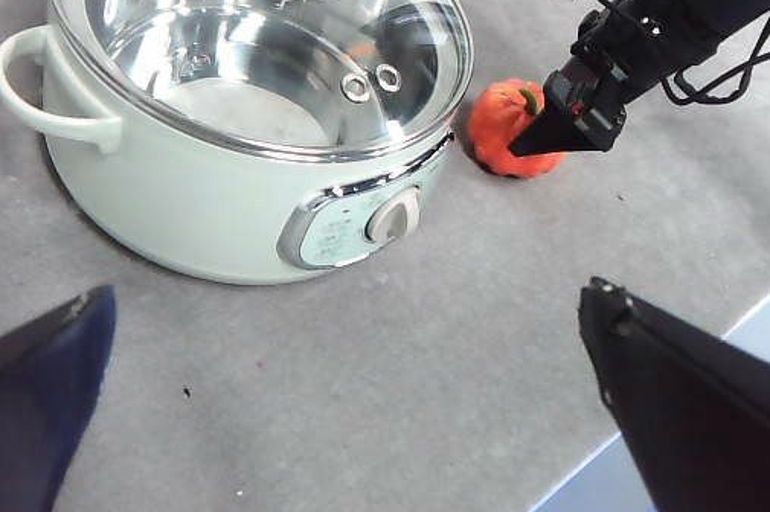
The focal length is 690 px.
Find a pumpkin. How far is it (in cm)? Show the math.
Pixel: (505, 121)
Edge pixels: (493, 82), (528, 175)
Apparent size = sqrt((528 - 493)^2 + (175 - 82)^2) = 99 px
Real size: about 7.8 cm
Depth = focal length * real size / apparent size = 690 * 7.8 / 99 = 54.4 cm
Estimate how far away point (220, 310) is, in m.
0.417
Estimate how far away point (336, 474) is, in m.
0.374
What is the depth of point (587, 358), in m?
0.469
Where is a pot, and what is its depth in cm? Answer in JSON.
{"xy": [195, 185], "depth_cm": 34.1}
